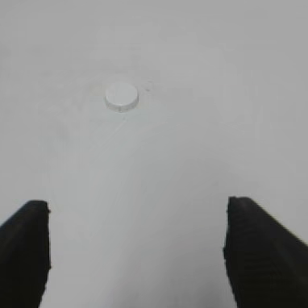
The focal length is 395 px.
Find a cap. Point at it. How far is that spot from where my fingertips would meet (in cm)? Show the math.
Where the fingertips would meet: pixel (139, 228), depth ≈ 12.1 cm
Cap: pixel (121, 97), depth ≈ 46.5 cm
Forward = object depth − fingertip depth = 46.5 − 12.1 = 34.4 cm
Right of the fingertips ≈ -2.4 cm
Down from the fingertips ≈ -8.3 cm
Straight-line distance = √(forward² + right² + down²) = √(34.4² + (-2.4)² + (-8.3)²) = 35.5 cm
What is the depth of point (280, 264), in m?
0.083
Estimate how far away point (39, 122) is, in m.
0.446
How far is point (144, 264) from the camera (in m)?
0.348
